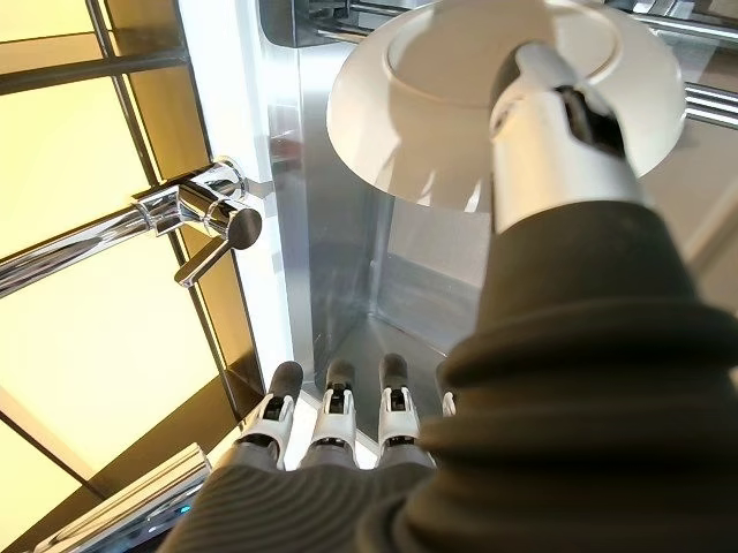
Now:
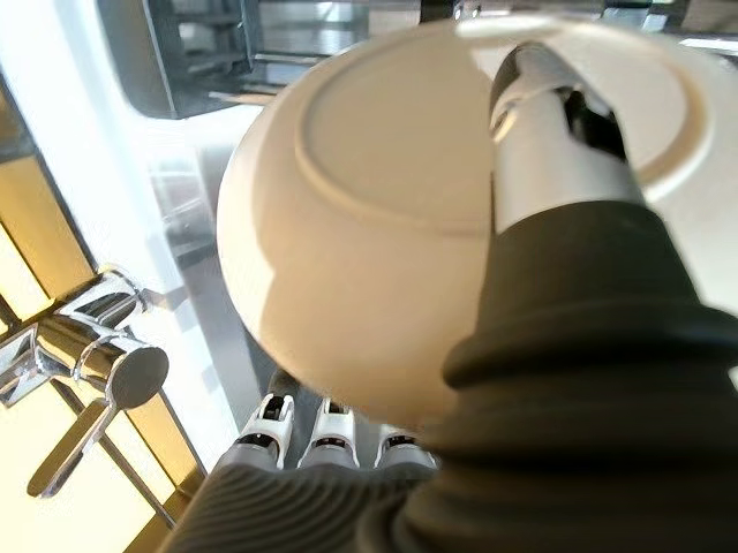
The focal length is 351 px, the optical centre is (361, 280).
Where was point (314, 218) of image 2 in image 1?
[384, 96]
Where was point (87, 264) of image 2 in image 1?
[206, 154]
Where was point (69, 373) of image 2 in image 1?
[199, 219]
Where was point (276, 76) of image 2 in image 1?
[364, 22]
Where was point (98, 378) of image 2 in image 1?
[220, 222]
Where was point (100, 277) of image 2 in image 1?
[216, 164]
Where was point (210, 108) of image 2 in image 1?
[318, 42]
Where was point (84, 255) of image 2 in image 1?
[206, 147]
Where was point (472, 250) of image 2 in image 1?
[456, 110]
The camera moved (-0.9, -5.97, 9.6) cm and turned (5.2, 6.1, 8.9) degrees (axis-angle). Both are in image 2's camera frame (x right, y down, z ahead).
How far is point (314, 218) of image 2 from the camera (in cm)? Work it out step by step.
In image 1: (384, 96)
Lens distortion: small
With the camera's turn undone = (384, 96) rotated by (-5.2, -6.1, -8.9) degrees = (321, 136)
Disparity in y = 136 - 218 = -82 px
Pixels from centre = 136 - 280 = -144 px
Depth = (focal length * move down - pixels from centre * move ahead) / disparity = (351 * (-5.97) - (-144) * 9.6) / (-82) = (-2095.47 - (-1382.4)) / (-82) = -713.07 / (-82) = 8.7 cm
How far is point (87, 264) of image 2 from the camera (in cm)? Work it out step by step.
In image 1: (206, 154)
Lens distortion: small
With the camera's turn undone = (206, 154) rotated by (-5.2, -6.1, -8.9) degrees = (148, 212)
Disparity in x = 148 - 87 = 61 px
Pixels from centre = 148 - 361 = -213 px
Depth = (focal length * move right - pixels from centre * move ahead) / disparity = (351 * (-0.9) - (-213) * 9.6) / 61 = (-315.9 - (-2044.8)) / 61 = 1728.9 / 61 = 28.3 cm
